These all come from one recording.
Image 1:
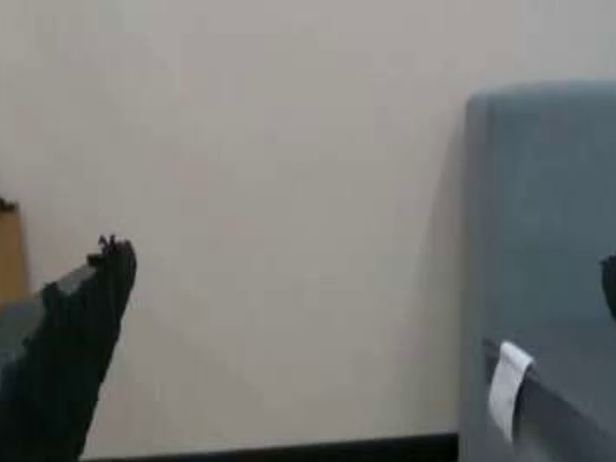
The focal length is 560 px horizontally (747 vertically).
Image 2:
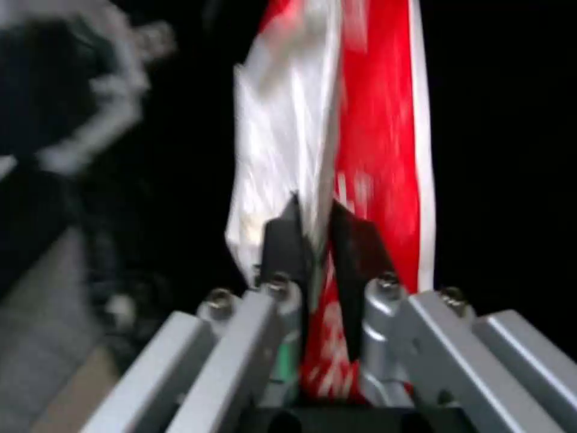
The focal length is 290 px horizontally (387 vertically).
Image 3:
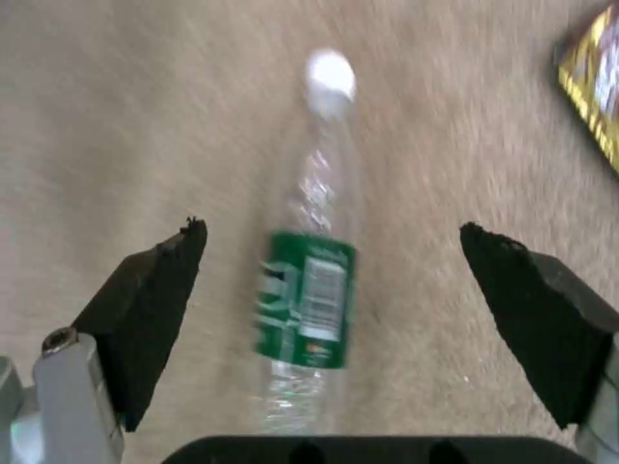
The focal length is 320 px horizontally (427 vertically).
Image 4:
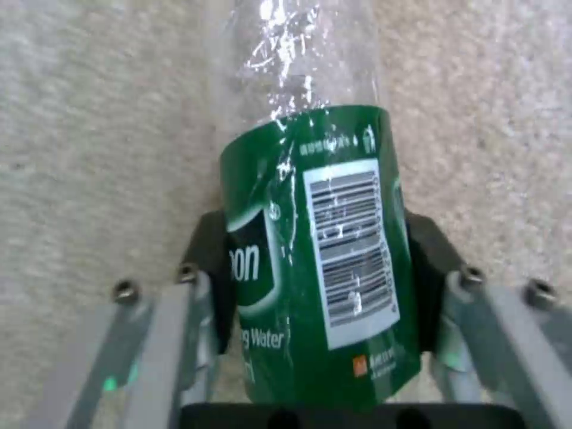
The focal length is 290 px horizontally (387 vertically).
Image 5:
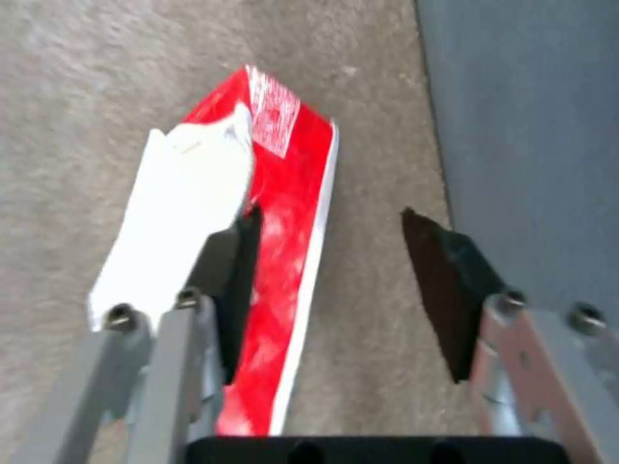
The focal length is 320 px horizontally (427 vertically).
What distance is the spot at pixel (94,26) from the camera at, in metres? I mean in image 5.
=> about 0.153 m
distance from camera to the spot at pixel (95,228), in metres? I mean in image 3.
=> about 0.211 m
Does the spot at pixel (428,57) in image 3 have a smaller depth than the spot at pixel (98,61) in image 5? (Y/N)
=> N
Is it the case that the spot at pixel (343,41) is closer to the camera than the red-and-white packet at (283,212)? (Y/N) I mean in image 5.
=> N
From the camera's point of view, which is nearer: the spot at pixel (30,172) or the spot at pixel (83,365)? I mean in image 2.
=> the spot at pixel (30,172)
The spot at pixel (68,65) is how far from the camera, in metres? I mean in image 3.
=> about 0.213 m
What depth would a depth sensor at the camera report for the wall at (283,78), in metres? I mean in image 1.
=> about 1.049 m
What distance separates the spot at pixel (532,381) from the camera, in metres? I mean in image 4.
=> about 0.060 m
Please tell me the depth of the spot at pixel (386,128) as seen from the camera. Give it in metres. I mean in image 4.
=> about 0.102 m
